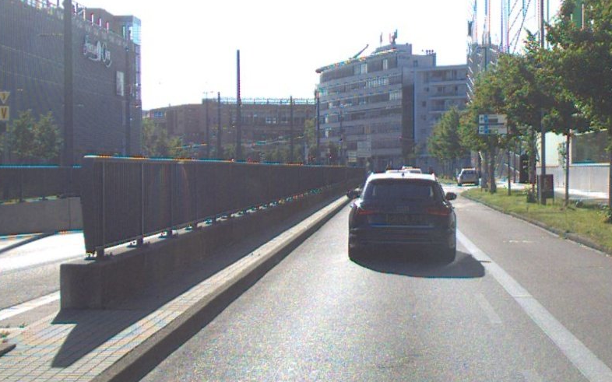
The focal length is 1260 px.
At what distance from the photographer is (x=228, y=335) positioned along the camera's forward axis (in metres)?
11.6

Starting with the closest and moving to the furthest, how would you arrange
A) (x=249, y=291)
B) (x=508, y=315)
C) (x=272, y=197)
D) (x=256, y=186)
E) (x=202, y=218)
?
1. (x=508, y=315)
2. (x=249, y=291)
3. (x=202, y=218)
4. (x=256, y=186)
5. (x=272, y=197)

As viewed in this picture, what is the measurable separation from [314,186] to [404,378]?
38.3 meters

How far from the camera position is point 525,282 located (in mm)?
16560

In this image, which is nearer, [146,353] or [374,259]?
[146,353]

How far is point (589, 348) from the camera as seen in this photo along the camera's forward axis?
35.1 feet

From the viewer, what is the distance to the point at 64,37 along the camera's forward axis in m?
45.0

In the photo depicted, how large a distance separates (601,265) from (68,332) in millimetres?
10610

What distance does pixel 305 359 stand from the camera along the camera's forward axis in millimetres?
10191

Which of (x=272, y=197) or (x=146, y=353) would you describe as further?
(x=272, y=197)

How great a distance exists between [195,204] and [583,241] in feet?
32.7

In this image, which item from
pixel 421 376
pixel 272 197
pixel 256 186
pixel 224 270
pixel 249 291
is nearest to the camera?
pixel 421 376

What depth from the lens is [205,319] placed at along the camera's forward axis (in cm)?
1252

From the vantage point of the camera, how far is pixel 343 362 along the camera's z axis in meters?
9.91

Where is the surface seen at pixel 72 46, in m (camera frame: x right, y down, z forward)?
(-8.10, -4.83, 44.88)

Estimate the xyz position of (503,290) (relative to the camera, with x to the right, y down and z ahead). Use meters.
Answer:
(2.45, 1.18, 15.49)

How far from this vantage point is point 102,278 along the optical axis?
12630 millimetres

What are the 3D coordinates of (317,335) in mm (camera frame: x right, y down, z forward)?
(109, 1256, 11524)

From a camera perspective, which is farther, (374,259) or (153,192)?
(374,259)

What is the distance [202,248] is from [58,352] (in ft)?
30.0

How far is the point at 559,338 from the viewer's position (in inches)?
447

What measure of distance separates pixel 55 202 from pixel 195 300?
28.7 meters

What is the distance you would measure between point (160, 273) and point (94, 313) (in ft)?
11.0
